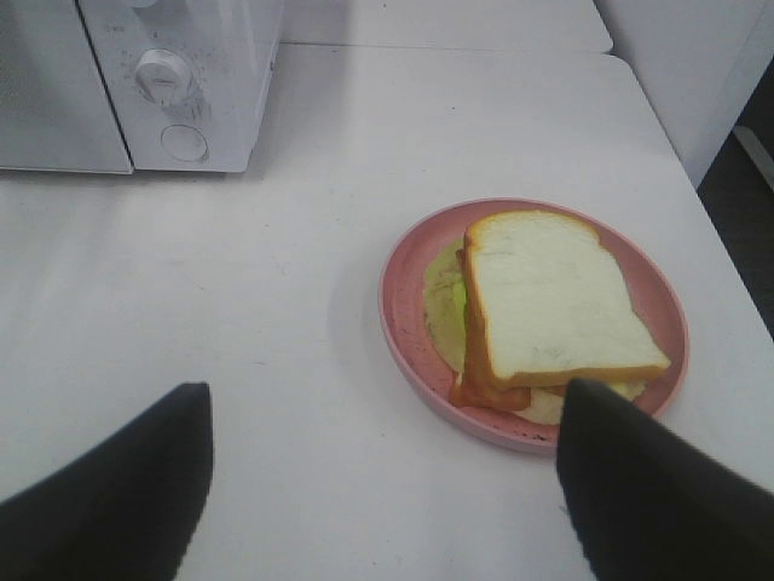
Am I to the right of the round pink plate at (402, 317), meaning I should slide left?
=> no
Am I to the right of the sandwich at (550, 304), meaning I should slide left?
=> no
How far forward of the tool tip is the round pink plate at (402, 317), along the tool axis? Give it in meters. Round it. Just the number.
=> 0.28
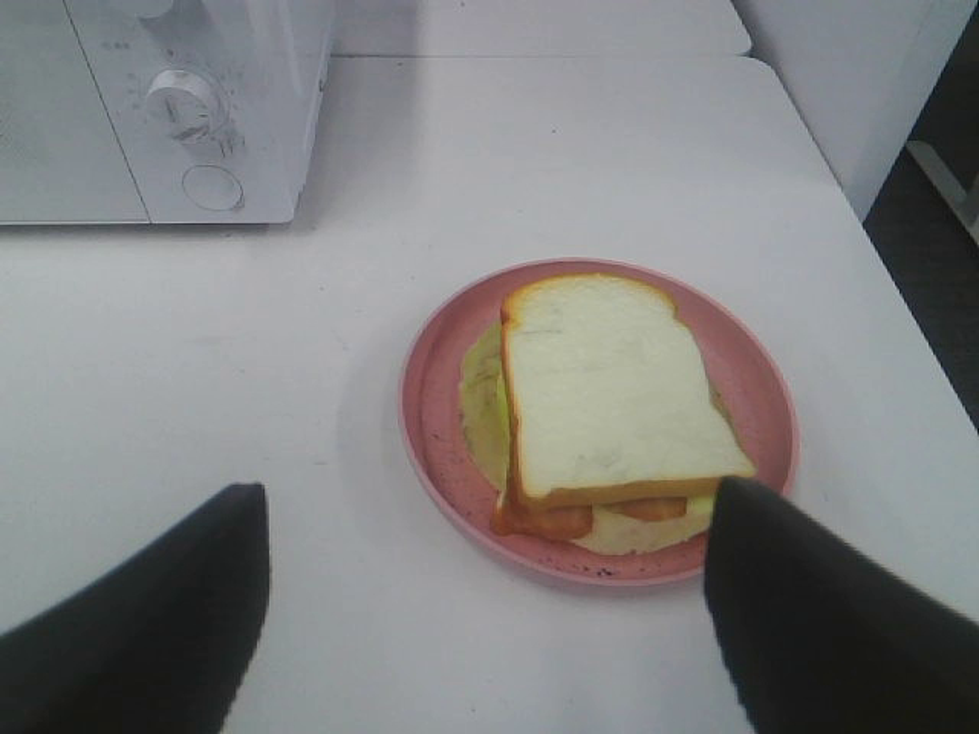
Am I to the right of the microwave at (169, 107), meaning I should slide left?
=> yes
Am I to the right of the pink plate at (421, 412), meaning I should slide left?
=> yes
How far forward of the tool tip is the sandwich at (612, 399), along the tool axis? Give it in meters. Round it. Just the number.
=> 0.24
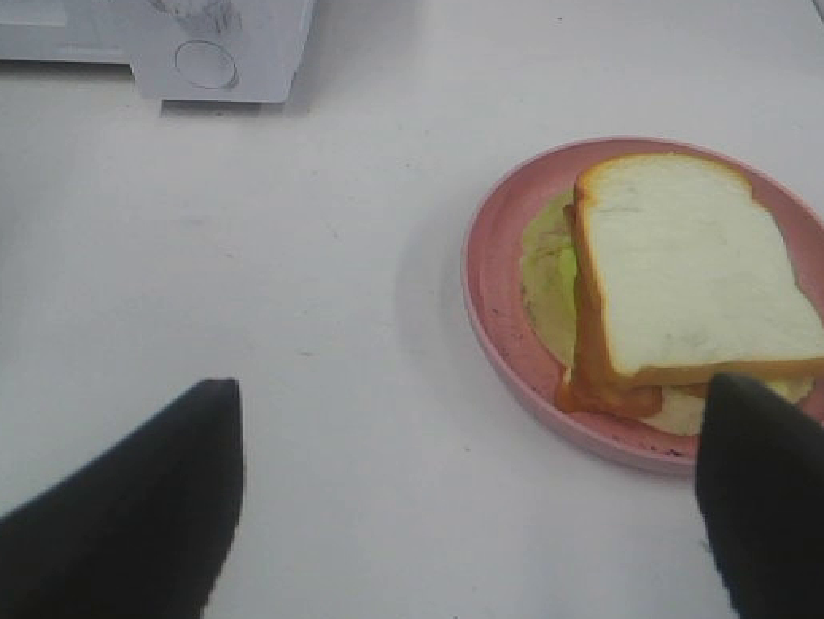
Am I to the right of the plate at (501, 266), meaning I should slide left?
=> no
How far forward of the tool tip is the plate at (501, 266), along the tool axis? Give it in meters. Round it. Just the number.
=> 0.30
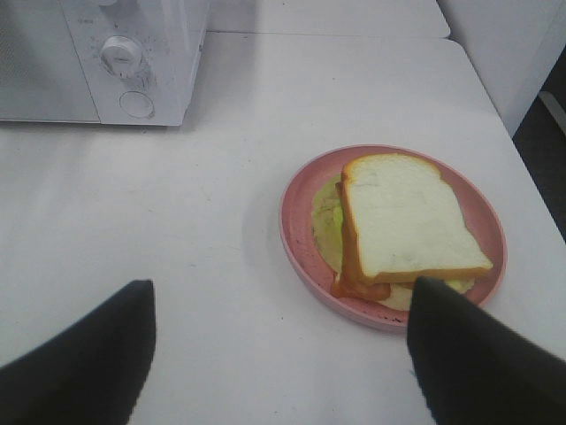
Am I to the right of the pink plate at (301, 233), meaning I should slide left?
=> no
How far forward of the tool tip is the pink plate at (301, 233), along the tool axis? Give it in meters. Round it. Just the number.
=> 0.28
